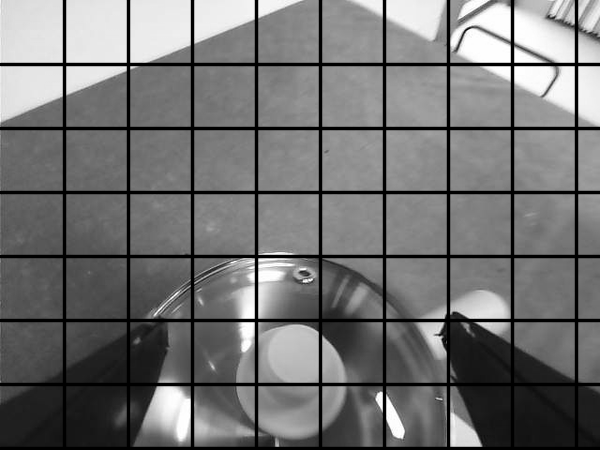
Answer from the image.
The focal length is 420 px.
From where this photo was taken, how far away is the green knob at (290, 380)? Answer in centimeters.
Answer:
approximately 17.2 centimeters
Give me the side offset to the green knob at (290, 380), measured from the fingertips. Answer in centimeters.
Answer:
left 0.8 centimeters
